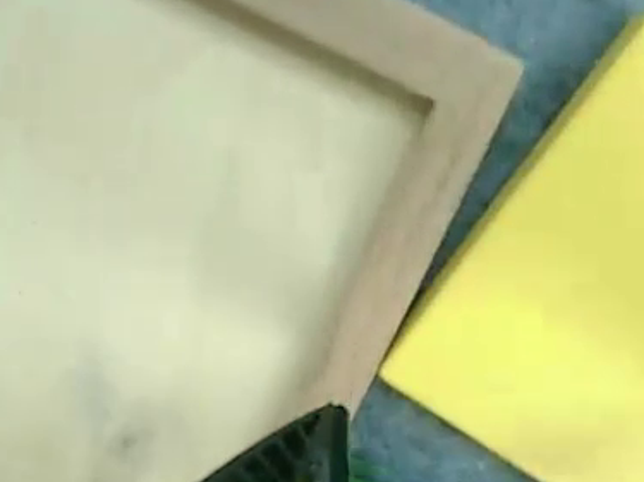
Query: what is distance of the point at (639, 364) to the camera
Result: Somewhere near 12.8 cm.
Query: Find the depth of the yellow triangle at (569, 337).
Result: Estimated at 12.7 cm.
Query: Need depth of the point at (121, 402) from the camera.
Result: About 14.4 cm.
